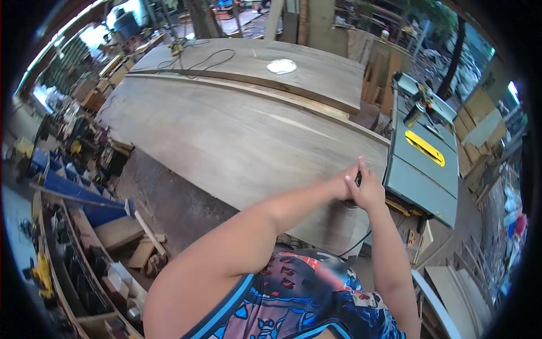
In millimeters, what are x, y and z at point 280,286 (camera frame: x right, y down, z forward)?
(18, 140, 187)

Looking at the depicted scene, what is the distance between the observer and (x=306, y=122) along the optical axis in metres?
0.746

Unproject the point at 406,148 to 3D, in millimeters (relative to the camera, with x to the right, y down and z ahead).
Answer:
(701, -132, 661)

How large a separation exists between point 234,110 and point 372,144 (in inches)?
26.20

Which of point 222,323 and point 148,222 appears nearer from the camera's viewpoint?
point 222,323

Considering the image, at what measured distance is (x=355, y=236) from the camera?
1.828 feet

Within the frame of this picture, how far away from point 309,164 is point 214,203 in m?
1.208

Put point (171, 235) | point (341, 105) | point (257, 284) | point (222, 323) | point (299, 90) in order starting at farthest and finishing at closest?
point (171, 235) > point (299, 90) > point (341, 105) > point (257, 284) > point (222, 323)

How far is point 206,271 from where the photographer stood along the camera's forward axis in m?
0.168

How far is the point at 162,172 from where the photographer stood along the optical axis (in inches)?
68.64

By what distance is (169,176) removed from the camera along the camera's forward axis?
1.699 meters

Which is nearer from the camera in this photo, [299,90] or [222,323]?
[222,323]

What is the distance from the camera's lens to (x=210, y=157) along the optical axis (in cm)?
71.5

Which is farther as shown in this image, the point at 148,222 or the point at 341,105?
the point at 148,222

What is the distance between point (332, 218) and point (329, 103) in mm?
536

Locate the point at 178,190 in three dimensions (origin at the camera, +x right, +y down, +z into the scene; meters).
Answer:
(-0.904, 0.151, 1.602)

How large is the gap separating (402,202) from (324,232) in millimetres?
614

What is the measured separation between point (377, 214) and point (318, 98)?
2.064 ft

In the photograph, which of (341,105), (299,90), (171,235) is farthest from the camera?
(171,235)

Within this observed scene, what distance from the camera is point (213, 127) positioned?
2.511 ft

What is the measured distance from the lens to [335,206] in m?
0.596

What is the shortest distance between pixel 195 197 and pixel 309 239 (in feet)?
4.353

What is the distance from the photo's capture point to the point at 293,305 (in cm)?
16.2
